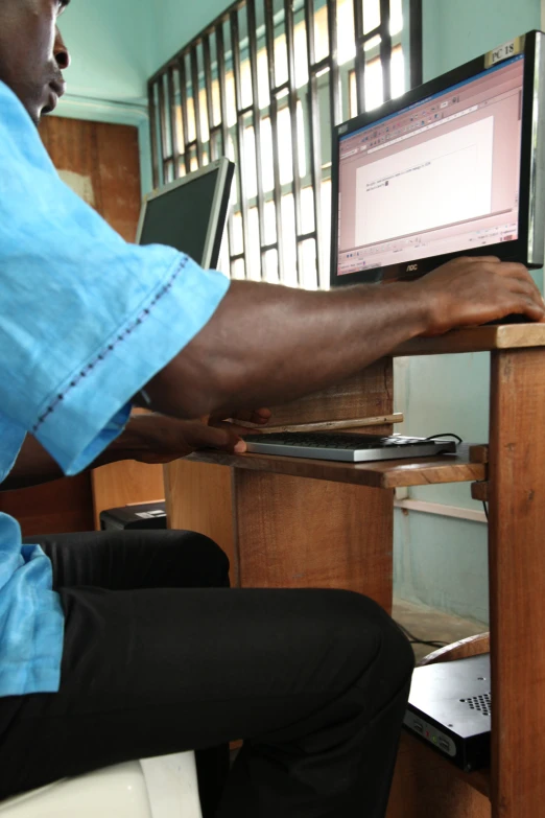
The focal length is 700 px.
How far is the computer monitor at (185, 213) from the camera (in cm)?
182.0
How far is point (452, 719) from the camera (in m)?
1.05
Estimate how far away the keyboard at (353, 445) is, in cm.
93.2
